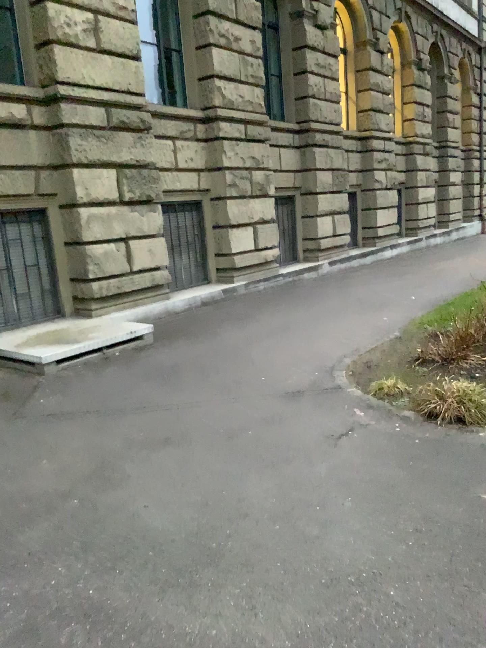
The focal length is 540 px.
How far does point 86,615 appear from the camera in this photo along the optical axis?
6.98 ft

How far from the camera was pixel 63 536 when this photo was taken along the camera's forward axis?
2670 mm

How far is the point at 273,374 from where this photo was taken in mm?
4879

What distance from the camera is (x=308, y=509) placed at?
277 centimetres

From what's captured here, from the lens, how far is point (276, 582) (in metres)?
2.25

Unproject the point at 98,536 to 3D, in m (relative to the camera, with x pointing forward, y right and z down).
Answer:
(2.65, -0.70, 1.08)

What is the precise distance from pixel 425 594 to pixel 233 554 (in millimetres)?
832

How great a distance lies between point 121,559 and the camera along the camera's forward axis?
2.46 meters

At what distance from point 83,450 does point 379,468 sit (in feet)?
6.38

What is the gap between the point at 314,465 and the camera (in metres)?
3.23

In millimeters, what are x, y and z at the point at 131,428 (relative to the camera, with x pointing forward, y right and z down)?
(3979, -815, 819)

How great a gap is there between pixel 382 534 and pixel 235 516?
0.73 m

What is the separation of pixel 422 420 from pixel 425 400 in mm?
229

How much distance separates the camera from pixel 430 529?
253cm

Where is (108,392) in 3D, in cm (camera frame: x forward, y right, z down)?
(466, -115, 65)

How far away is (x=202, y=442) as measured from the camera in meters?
3.64

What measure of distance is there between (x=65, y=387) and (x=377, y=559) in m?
3.29
